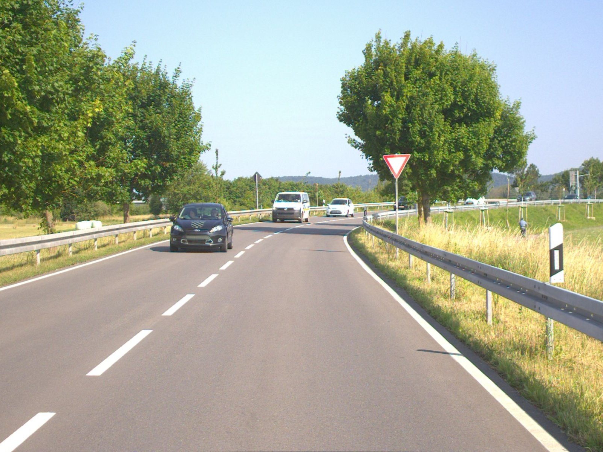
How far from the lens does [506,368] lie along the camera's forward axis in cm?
1196

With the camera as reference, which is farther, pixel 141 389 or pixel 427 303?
pixel 427 303

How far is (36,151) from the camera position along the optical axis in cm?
3149

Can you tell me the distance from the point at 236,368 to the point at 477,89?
45797mm

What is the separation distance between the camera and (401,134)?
55.4 meters

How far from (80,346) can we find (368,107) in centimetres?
4662

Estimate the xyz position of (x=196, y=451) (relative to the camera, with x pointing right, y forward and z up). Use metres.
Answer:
(-0.64, 7.84, -1.36)

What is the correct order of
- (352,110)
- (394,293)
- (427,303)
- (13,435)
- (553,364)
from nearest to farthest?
(13,435)
(553,364)
(427,303)
(394,293)
(352,110)

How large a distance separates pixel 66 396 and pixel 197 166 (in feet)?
167

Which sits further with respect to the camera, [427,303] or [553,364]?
[427,303]

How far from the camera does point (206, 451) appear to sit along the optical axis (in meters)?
7.84

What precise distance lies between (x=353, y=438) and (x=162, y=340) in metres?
5.92

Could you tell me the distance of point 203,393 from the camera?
1023 cm

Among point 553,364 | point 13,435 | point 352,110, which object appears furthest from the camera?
point 352,110

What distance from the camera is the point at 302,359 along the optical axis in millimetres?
12381

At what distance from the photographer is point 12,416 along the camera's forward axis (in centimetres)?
911

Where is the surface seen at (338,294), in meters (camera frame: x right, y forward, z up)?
(0.61, 20.89, -1.11)

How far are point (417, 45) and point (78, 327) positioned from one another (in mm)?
45148

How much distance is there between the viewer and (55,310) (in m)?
17.5

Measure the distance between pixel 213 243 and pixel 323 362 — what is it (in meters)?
27.0

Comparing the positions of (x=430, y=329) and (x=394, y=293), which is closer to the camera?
(x=430, y=329)

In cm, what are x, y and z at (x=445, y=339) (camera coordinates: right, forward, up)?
(160, 1433, -125)

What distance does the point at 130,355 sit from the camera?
12647mm
